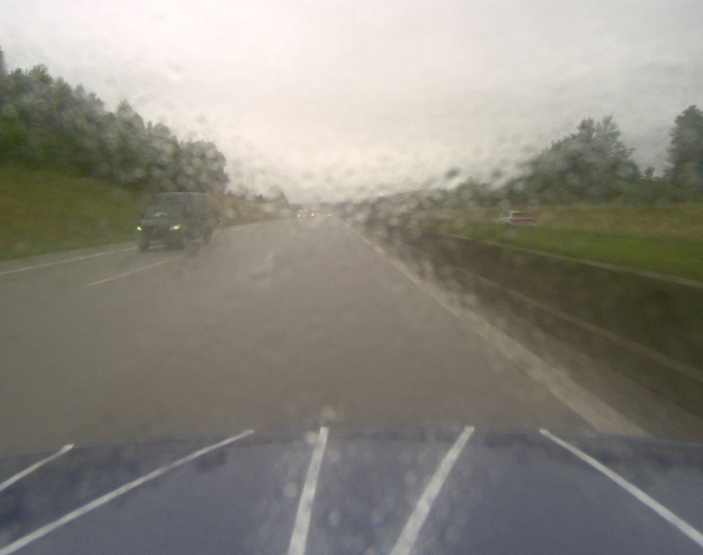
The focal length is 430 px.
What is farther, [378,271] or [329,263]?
[329,263]

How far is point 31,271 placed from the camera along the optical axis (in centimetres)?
1276

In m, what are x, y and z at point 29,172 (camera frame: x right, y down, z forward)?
(-27.60, -8.89, 33.80)

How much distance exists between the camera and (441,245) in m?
10.2

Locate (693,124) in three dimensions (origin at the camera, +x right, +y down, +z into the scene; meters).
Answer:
(42.27, -19.17, 53.67)

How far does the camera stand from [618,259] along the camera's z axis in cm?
633

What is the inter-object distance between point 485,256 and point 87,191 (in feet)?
132

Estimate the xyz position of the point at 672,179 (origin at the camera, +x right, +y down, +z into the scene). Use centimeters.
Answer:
(4009, -1256, 5522)

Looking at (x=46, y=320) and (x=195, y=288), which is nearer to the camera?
(x=46, y=320)

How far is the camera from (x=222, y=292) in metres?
8.87

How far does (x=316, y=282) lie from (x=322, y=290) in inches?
45.2

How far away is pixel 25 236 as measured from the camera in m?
21.2

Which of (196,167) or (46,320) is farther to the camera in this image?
(196,167)

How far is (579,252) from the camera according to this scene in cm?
755

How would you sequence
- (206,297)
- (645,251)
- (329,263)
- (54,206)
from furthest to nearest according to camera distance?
(54,206), (329,263), (206,297), (645,251)

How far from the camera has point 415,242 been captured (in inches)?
528

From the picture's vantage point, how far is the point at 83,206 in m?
31.0

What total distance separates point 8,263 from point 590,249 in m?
18.4

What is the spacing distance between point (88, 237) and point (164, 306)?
23.2 meters

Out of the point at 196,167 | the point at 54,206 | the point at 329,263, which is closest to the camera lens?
the point at 329,263

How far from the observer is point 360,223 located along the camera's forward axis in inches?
1456

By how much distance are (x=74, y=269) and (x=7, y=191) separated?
802 inches

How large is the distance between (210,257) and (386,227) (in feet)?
27.8
